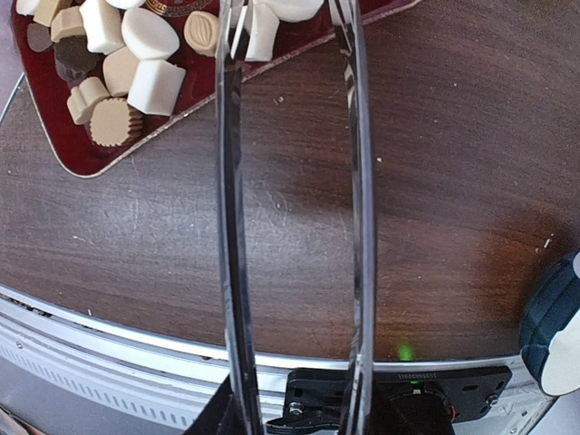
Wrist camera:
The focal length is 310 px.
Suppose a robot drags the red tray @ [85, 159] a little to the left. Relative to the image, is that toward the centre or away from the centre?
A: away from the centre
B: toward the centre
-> A
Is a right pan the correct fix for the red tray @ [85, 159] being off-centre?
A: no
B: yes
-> A
